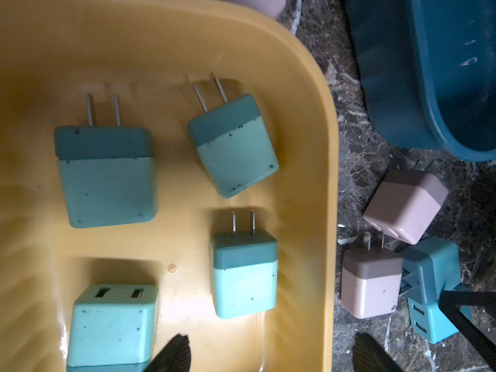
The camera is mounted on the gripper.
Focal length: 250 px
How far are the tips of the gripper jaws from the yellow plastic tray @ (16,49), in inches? 6.1in.
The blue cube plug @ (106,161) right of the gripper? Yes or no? No.
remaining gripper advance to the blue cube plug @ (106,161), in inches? 2.3in.
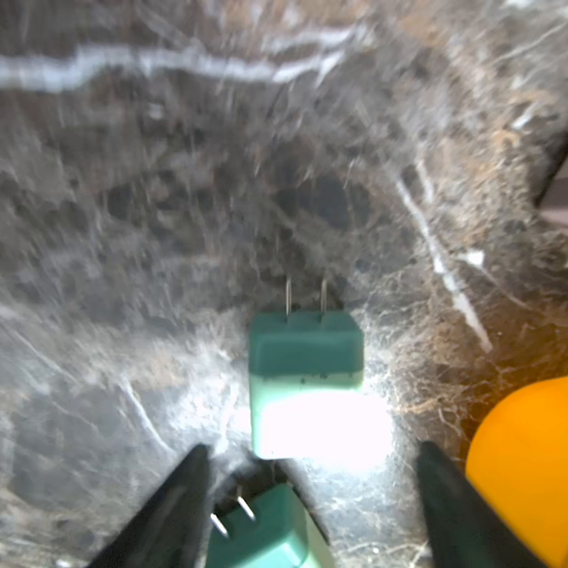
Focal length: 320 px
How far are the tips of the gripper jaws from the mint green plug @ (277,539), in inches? 1.9in.
